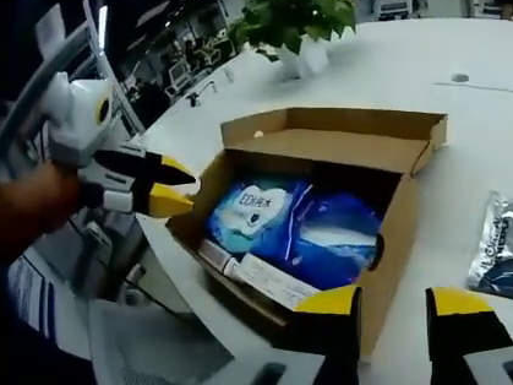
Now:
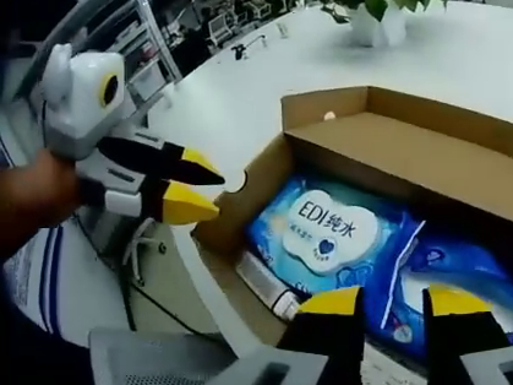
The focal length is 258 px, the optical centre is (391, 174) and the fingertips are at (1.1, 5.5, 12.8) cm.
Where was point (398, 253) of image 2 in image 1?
[295, 209]
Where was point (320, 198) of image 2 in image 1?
[252, 190]
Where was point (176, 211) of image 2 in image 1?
[159, 206]
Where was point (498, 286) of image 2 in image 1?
[361, 219]
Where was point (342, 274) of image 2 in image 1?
[264, 233]
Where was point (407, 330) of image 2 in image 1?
[300, 256]
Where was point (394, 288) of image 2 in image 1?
[292, 232]
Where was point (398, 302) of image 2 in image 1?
[295, 240]
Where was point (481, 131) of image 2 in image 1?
[368, 122]
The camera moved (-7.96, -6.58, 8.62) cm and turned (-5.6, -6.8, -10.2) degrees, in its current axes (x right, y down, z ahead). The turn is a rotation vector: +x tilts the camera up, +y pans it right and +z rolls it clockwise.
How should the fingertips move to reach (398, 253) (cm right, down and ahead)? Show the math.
Match in image 1: (295, 209)
Lens distortion: small
Corrected for the turn = (295, 209) rotated by (5.6, 6.8, 10.2) degrees = (327, 169)
Shift in y = 169 - 253 = -84 px
Pixels from centre = 169 - 174 = -5 px
Depth = (focal length × move down - pixels from centre × move ahead) / shift = (258 × (-6.58) - (-5) × 8.62) / (-84) = (-1697.64 - (-43.1)) / (-84) = -1654.54 / (-84) = 19.7 cm
Right of the camera ≈ 0.6 cm
Down from the camera ≈ 6.3 cm
Offset = (right, down, depth) - fingertips = (0.6, 6.3, 19.7) - (1.1, 5.5, 12.8) = (-0.5, 0.8, 6.9) cm
Is that point where the fingertips would close? no
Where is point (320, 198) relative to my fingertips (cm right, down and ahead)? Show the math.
Match in image 1: (252, 190)
Lens distortion: noticeable, but triangulation still works here
Corrected for the turn = (252, 190) rotated by (5.6, 6.8, 10.2) degrees = (290, 144)
Shift in y = 144 - 198 = -54 px
Pixels from centre = 144 - 174 = -30 px
Depth = (focal length × move down - pixels from centre × move ahead) / shift = (258 × (-6.58) - (-30) × 8.62) / (-54) = (-1697.64 - (-258.6)) / (-54) = -1439.04 / (-54) = 26.6 cm
Right of the camera ≈ -7.6 cm
Down from the camera ≈ 2.5 cm
Offset = (right, down, depth) - fingertips = (-7.6, 2.5, 26.6) - (1.1, 5.5, 12.8) = (-8.7, -3.0, 13.8) cm
Is that point where the fingertips would close? no
